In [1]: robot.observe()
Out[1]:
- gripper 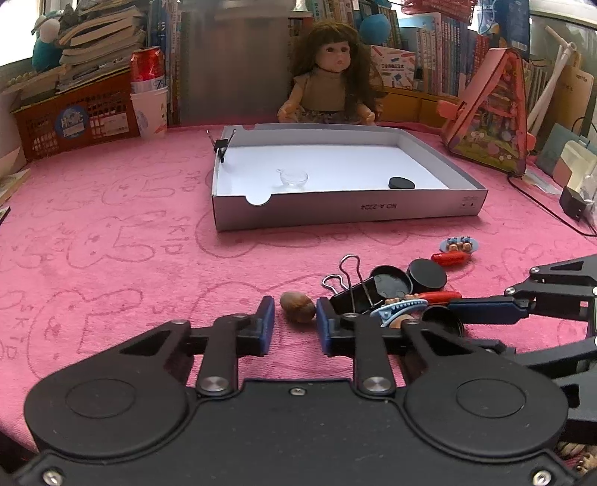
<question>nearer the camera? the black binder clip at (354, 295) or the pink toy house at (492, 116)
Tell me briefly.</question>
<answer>It's the black binder clip.</answer>
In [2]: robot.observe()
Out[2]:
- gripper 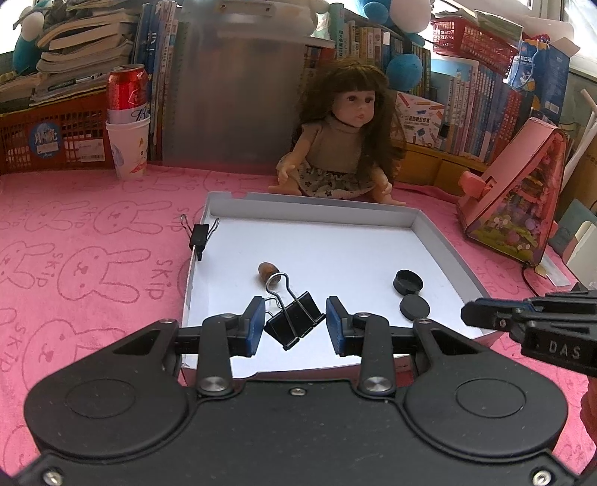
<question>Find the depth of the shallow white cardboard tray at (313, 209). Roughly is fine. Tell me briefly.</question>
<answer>Estimated at 36 cm.</answer>
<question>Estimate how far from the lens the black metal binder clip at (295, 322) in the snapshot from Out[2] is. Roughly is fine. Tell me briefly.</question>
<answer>Somewhere near 15 cm.</answer>
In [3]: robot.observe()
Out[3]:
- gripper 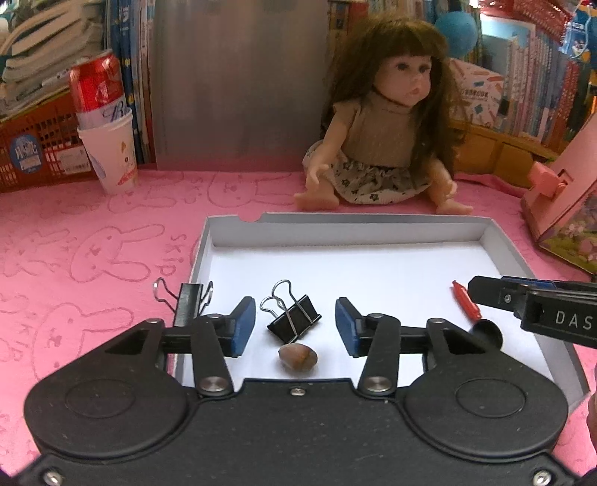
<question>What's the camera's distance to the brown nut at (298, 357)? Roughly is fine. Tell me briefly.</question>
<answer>Its depth is about 16 cm.</answer>
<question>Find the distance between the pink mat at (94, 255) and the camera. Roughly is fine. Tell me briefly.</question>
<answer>Its depth is about 22 cm.</answer>
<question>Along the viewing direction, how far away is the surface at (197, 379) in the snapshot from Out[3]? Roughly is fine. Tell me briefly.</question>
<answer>The camera is 6 cm from the surface at (197, 379) in the snapshot from Out[3].</answer>
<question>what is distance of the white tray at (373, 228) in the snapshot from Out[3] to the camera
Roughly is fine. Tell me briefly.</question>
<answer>Maybe 25 cm.</answer>
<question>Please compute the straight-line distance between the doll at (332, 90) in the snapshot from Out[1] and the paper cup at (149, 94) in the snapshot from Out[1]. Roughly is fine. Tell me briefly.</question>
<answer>I get 34 cm.</answer>
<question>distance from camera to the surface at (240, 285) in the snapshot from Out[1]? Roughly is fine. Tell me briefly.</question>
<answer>19 cm, roughly.</answer>
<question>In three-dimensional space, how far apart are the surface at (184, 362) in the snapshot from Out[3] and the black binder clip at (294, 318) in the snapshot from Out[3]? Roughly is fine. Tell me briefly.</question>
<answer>Estimated: 8 cm.</answer>
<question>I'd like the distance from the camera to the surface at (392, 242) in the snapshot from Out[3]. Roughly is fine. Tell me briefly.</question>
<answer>Maybe 26 cm.</answer>
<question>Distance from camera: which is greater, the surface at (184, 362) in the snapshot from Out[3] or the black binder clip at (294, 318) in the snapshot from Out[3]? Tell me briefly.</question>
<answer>It would be the black binder clip at (294, 318) in the snapshot from Out[3].</answer>
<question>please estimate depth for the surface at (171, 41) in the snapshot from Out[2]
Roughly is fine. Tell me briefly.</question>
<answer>Maybe 34 cm.</answer>
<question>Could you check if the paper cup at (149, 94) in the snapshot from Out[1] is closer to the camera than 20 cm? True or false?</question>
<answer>False.</answer>
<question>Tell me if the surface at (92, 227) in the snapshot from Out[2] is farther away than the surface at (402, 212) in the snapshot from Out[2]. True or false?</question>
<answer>False.</answer>
